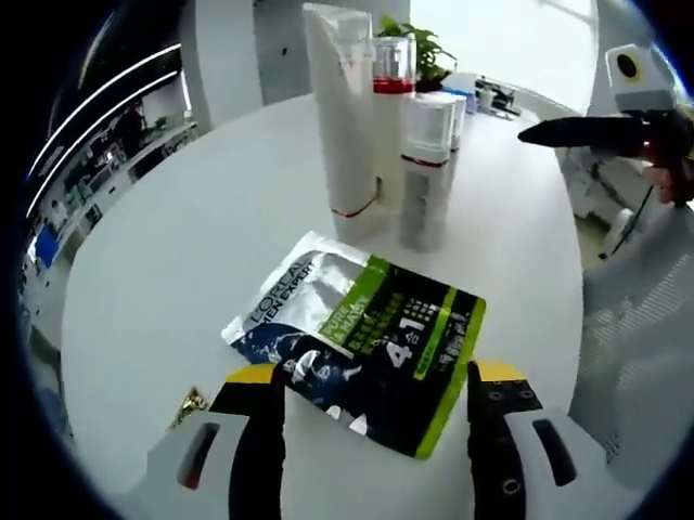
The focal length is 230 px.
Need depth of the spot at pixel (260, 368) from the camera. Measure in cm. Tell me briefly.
The spot at pixel (260, 368) sits 9.1 centimeters from the camera.

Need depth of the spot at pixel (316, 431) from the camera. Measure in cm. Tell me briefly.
The spot at pixel (316, 431) sits 10.6 centimeters from the camera.

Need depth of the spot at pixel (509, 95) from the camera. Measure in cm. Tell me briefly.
The spot at pixel (509, 95) sits 84.7 centimeters from the camera.

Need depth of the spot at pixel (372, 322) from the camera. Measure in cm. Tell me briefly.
The spot at pixel (372, 322) sits 14.7 centimeters from the camera.

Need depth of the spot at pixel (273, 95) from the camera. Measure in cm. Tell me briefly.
The spot at pixel (273, 95) sits 227.8 centimeters from the camera.

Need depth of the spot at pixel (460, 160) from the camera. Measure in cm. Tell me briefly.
The spot at pixel (460, 160) sits 30.9 centimeters from the camera.

